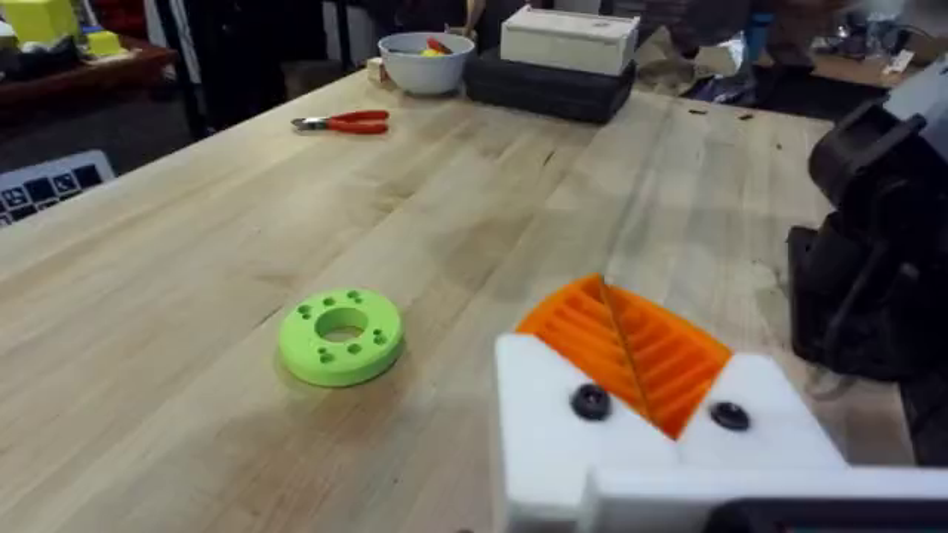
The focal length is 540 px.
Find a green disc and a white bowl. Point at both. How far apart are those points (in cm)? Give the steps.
Green disc: pixel (334, 360), depth ≈ 37.0 cm
White bowl: pixel (422, 74), depth ≈ 81.6 cm
Difference in the image plane ≈ 36.0 cm
Depth difference = 81.6 - 37.0 = 44.6 cm
Total distance = √(difference in the image plane² + depth difference²) = √(36.0² + 44.6²) = 57.3 cm
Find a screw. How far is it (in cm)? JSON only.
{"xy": [590, 399], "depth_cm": 12.6}
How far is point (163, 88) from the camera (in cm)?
351.4
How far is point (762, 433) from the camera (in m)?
0.118
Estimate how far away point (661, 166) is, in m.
0.679
